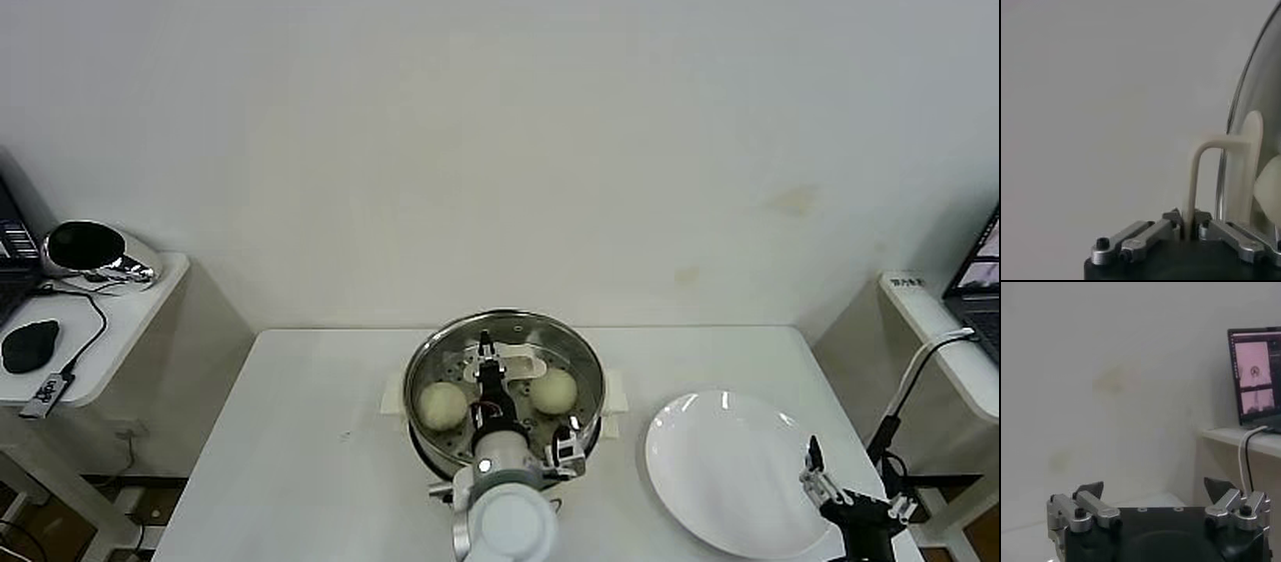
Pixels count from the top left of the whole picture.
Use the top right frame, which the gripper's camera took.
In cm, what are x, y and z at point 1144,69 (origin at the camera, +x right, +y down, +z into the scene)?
(0.7, -11.4, 45.2)

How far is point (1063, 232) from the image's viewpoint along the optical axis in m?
0.523

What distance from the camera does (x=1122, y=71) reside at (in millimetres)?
455

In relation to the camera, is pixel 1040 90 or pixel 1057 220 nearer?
pixel 1040 90

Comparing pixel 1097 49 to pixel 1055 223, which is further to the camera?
pixel 1055 223

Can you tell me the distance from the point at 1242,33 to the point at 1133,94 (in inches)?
7.97

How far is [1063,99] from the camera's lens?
0.470 metres

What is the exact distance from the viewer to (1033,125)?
0.483 m

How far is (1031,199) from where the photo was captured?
20.14 inches

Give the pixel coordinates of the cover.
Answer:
(1274, 92)

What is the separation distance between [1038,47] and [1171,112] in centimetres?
23.4

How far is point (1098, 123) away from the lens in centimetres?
47.6

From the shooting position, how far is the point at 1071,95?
0.468 m

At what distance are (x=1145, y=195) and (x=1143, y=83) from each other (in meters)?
0.197

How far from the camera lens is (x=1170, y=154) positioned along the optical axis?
0.484 metres

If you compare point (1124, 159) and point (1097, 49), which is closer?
point (1097, 49)

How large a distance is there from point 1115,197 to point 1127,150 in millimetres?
90

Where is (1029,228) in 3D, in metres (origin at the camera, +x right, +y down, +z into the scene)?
(-0.200, 0.161, 0.523)
